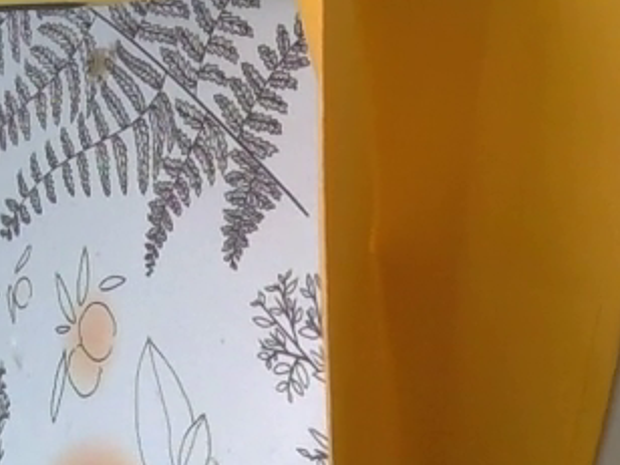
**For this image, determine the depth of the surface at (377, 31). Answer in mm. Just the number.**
104

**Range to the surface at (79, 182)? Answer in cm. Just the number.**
15.0

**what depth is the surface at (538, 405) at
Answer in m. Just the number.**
0.090

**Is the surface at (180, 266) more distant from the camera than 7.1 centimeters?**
Yep.

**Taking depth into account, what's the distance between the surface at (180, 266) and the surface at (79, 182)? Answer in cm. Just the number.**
3.3

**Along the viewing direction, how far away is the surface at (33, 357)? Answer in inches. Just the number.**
6.1

